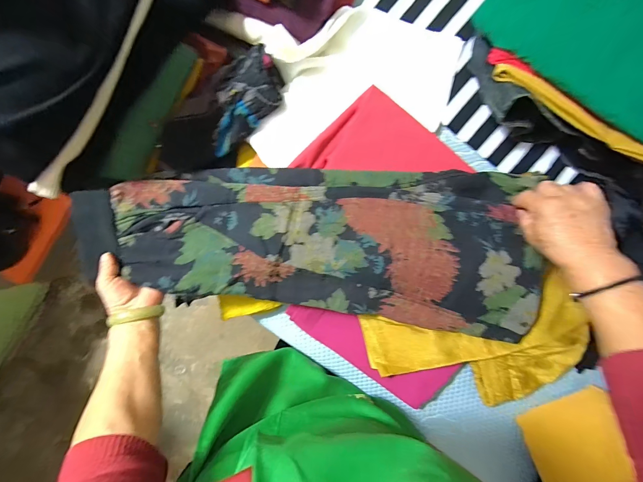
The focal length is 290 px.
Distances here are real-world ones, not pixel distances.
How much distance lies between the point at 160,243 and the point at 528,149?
62.9 cm

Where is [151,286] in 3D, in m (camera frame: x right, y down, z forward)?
(-0.257, 0.070, 0.434)

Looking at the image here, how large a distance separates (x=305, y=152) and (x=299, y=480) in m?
0.401

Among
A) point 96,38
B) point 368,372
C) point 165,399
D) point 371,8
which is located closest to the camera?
point 96,38

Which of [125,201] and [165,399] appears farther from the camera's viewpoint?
[165,399]

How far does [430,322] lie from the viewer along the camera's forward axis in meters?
0.485

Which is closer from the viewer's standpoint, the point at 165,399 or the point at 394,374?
the point at 394,374

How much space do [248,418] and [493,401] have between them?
1.464ft

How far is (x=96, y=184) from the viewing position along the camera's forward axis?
435mm

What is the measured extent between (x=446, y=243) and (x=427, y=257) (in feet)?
0.118

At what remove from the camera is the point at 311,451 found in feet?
0.706

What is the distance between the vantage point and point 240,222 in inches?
18.08

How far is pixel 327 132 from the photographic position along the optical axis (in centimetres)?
45.4

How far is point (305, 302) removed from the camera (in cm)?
48.9

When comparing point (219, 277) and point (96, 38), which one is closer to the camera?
point (96, 38)

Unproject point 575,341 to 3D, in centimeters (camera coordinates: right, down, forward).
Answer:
(43.2, 17.2, 49.0)

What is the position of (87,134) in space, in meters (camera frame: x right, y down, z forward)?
(-0.310, -0.141, 0.380)

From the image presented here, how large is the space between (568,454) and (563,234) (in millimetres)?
388

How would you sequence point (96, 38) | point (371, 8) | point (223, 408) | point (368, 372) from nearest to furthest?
1. point (96, 38)
2. point (223, 408)
3. point (371, 8)
4. point (368, 372)

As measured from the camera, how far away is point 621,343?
27.3 cm

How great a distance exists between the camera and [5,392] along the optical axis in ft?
3.998

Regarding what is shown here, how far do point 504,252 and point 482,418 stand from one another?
0.364m

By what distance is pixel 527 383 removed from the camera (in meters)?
0.529
